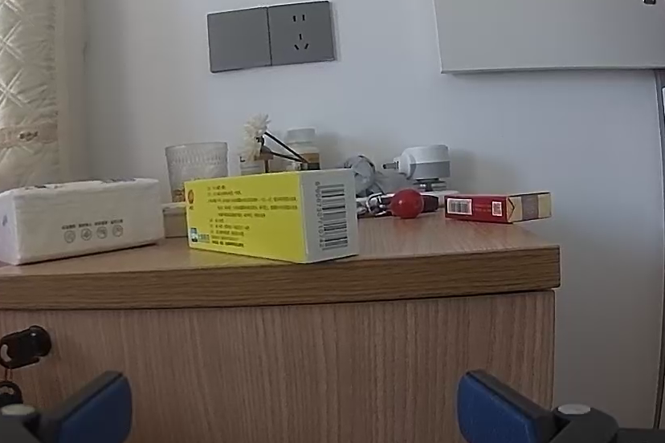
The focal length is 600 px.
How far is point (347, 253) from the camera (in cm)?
34.7
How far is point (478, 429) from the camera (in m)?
0.121
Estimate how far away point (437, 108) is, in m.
0.773
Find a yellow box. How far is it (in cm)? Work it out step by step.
Position in the image: (287, 216)
Edge pixels: (269, 173), (273, 258)
Apparent size = √((273 - 269)² + (258 - 173)²) = 85 px
True size ≈ 5.1 cm
Distance from the camera = focal length · true size / apparent size = 600 · 5.1 / 85 = 36.0 cm
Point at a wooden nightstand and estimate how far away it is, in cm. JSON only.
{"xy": [295, 393], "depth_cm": 36.6}
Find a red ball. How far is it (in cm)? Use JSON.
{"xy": [407, 201], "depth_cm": 56.5}
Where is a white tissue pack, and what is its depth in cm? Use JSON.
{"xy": [37, 223], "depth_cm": 42.9}
